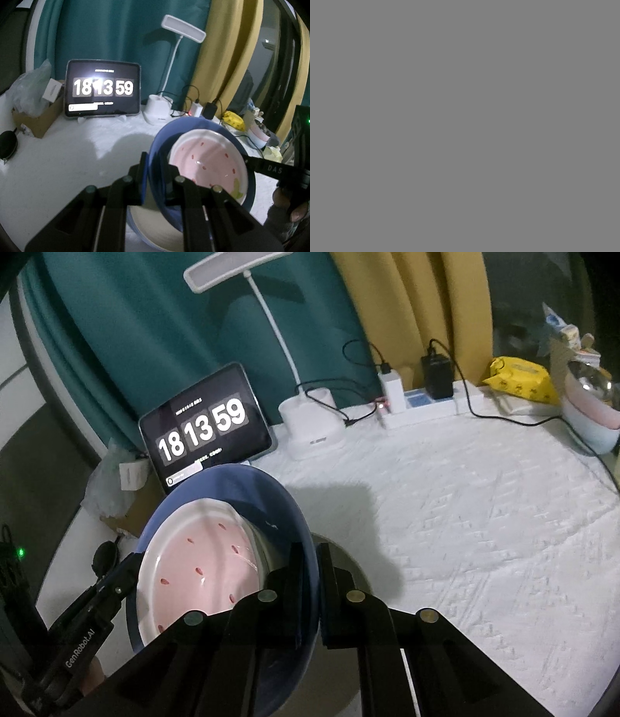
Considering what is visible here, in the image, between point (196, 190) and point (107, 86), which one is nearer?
point (196, 190)

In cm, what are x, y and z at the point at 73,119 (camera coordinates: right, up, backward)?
(-24.5, 2.0, -30.5)

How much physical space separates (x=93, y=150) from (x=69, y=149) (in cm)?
6.1

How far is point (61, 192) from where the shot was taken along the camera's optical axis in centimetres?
14.2

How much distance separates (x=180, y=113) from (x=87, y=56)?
0.43 metres

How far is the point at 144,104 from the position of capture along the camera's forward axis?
475 mm

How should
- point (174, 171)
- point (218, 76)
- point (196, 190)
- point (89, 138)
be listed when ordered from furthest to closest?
point (218, 76), point (89, 138), point (174, 171), point (196, 190)

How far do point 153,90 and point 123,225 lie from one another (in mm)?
435

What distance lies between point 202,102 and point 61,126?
0.54 metres

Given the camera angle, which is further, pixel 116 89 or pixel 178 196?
pixel 116 89

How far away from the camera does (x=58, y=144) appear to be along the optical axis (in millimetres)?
218

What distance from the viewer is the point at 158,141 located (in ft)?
0.45

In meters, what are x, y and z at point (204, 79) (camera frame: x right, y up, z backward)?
(0.198, 0.187, -0.437)

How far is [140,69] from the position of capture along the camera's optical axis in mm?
384

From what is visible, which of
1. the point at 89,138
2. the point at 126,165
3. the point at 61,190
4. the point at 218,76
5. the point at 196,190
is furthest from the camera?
the point at 218,76

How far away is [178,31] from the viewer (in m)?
0.28

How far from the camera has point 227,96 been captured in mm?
483

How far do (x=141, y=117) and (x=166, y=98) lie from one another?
0.11m

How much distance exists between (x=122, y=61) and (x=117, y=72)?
0.140 ft

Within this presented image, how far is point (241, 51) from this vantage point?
1.125ft

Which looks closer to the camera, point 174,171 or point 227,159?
point 174,171

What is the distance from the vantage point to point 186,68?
0.46m

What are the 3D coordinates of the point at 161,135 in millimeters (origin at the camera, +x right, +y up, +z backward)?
(8, -11, -144)
